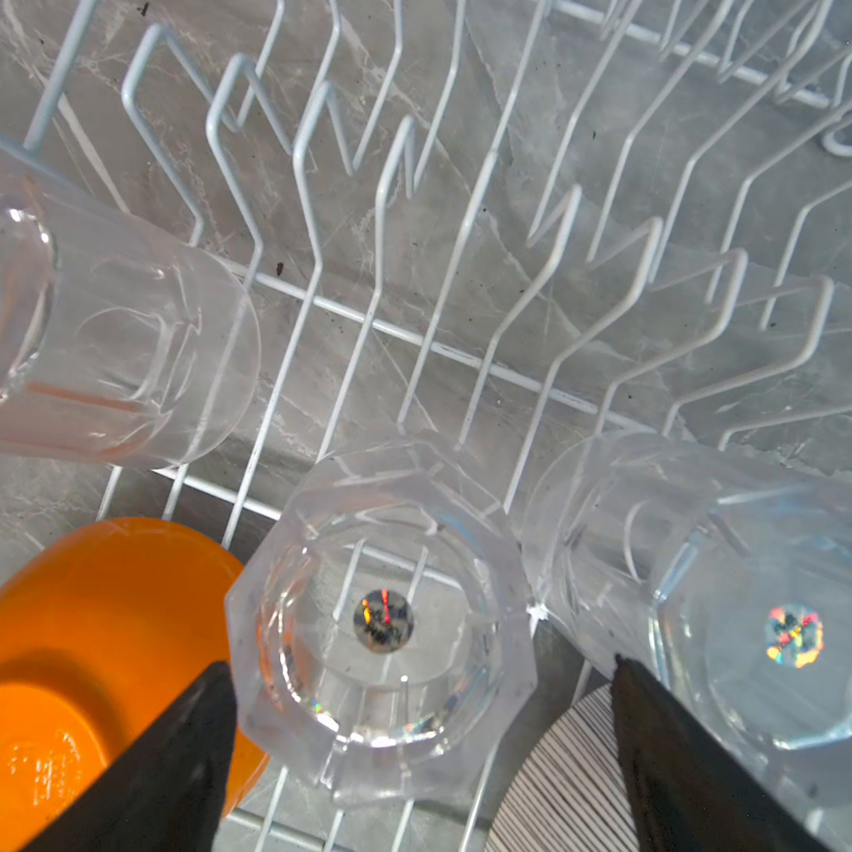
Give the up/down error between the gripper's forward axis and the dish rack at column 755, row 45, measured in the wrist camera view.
Up: 13.1 centimetres
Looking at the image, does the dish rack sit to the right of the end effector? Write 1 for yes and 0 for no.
1
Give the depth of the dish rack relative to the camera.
22.4 centimetres
